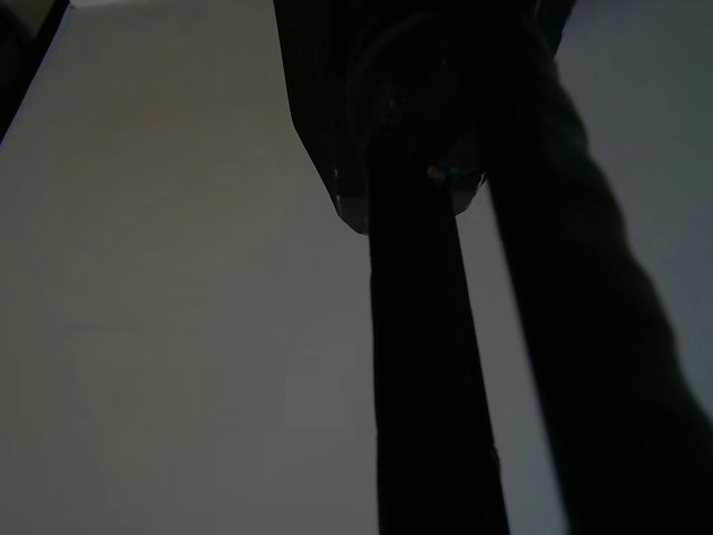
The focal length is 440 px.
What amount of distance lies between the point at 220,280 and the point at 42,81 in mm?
446

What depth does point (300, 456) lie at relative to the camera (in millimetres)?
385

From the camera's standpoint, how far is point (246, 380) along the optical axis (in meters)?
0.416

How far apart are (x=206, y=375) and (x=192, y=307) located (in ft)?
0.240

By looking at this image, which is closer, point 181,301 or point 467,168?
point 467,168

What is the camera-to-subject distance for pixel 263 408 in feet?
1.330

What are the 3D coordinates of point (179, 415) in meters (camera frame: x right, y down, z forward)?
(-0.168, 0.132, 0.413)

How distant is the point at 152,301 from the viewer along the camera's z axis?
46.0 centimetres

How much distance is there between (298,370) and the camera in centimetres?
41.3

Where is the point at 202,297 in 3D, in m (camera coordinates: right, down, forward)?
(-0.161, 0.023, 0.454)

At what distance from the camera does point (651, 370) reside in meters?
0.050

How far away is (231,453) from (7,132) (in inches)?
21.26

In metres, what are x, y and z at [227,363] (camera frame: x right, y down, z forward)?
(-0.126, 0.085, 0.425)

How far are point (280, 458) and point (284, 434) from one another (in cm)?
2.1

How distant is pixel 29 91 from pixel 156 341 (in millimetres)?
451

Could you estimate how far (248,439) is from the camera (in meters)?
0.397

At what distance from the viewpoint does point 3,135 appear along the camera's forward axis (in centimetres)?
58.9

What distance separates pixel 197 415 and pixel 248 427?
0.052m

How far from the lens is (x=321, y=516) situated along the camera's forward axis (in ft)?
1.200
